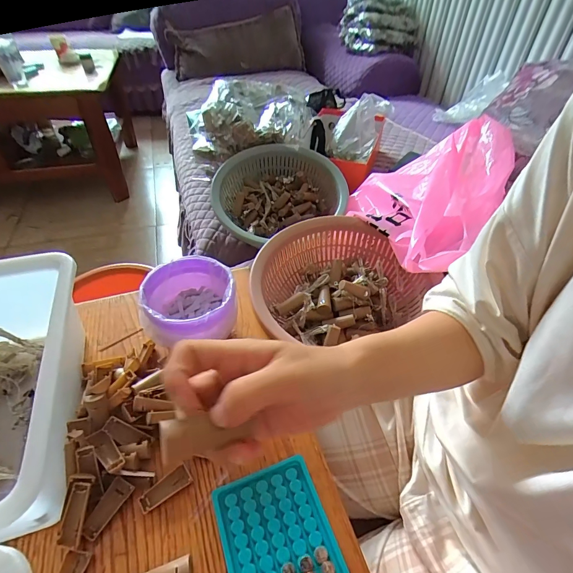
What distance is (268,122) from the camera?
0.774 metres

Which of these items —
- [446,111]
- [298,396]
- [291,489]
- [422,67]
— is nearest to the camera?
[298,396]

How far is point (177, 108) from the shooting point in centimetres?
129.2

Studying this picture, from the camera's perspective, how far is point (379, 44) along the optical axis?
1276mm

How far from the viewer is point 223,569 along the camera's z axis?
11.84 inches

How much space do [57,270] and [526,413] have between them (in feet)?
1.585

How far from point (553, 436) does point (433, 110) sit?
126.3 cm

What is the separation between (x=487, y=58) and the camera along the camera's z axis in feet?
3.657

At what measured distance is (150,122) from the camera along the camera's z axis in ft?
6.602

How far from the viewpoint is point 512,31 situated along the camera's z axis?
1.027 meters

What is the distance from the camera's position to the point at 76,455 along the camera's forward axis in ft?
1.073

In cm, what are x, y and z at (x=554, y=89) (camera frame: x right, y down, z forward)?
(48.7, -35.7, 63.1)

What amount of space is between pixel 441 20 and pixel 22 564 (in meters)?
1.667

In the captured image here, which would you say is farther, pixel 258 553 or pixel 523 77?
pixel 523 77

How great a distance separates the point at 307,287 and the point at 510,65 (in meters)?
1.020

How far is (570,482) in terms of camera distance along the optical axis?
0.735 ft

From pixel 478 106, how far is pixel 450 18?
39.2 centimetres

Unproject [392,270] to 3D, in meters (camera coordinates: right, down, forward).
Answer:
(0.183, -0.027, 0.601)

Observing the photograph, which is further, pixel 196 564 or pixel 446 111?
pixel 446 111

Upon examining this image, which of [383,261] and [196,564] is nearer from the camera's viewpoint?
[196,564]

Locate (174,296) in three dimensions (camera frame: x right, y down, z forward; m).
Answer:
(-0.150, 0.013, 0.468)

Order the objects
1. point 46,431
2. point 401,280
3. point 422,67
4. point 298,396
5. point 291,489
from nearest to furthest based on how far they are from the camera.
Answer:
point 298,396 → point 46,431 → point 291,489 → point 401,280 → point 422,67

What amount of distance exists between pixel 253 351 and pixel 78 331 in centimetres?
32.5
